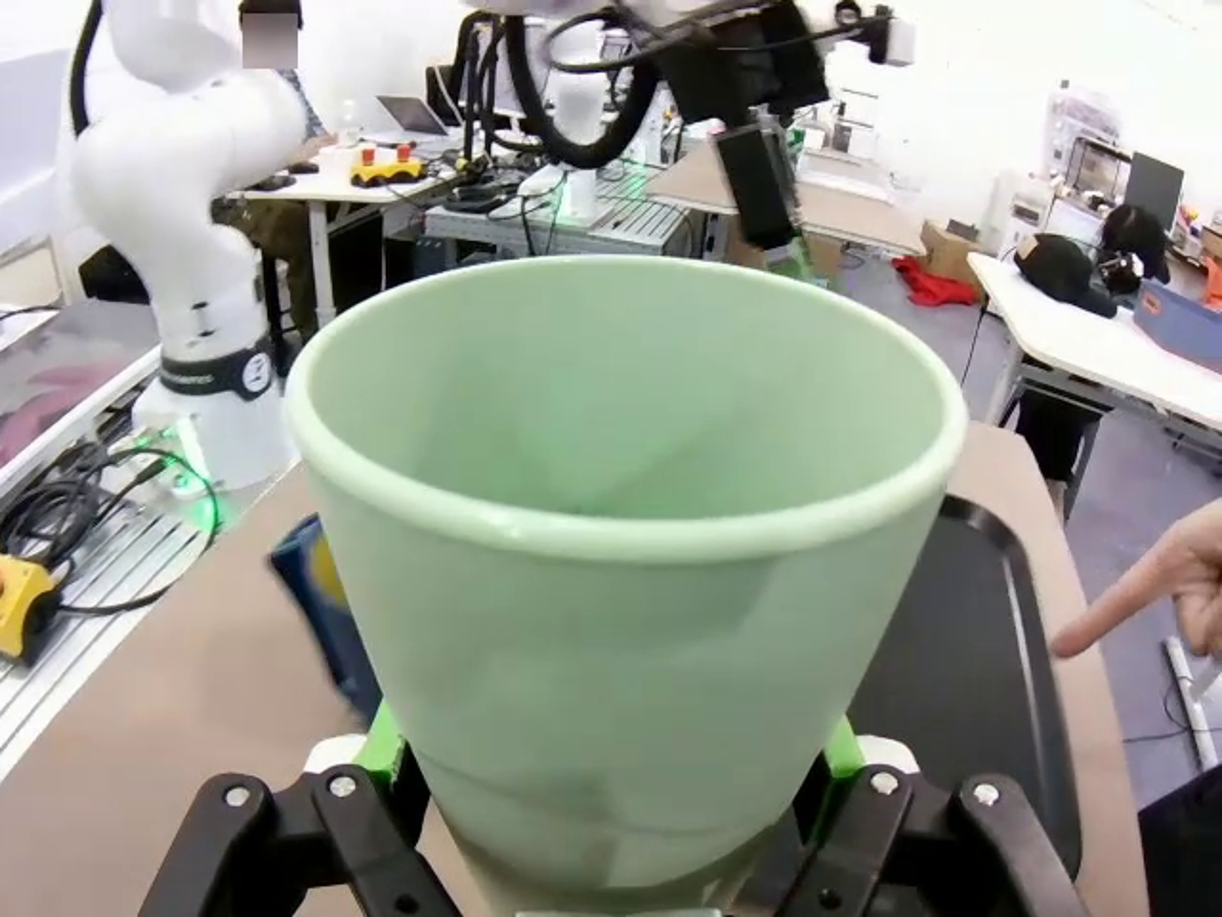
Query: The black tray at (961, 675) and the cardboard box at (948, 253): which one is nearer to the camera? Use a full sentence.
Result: When the black tray at (961, 675) and the cardboard box at (948, 253) are compared by distance to the camera, the closer is the black tray.
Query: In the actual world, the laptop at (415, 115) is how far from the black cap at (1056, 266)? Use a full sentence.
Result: distance from the laptop at (415, 115) to the black cap at (1056, 266) is roughly 2.244 m
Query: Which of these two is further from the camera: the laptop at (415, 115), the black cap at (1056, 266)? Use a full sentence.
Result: Between the laptop at (415, 115) and the black cap at (1056, 266), the greater distance from the camera belongs to the laptop.
